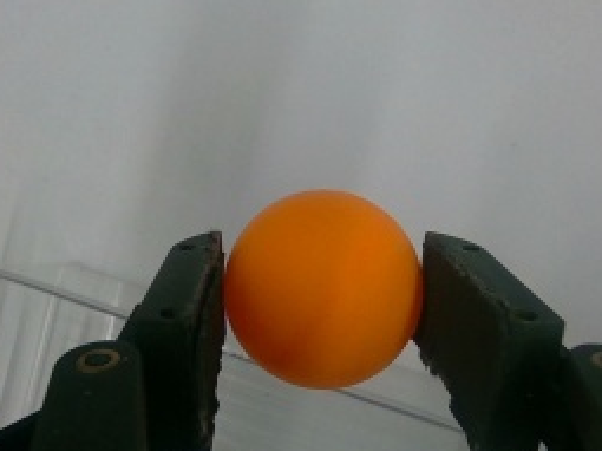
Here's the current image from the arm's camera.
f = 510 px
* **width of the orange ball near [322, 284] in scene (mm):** 35
